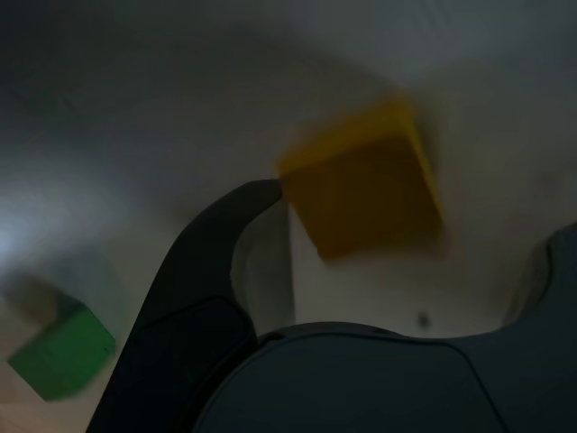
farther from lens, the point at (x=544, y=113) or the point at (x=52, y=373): the point at (x=52, y=373)
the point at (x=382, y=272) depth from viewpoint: 15.9 cm
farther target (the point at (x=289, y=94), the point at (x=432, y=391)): the point at (x=289, y=94)
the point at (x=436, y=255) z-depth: 14.8 cm
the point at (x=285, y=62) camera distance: 13.1 cm
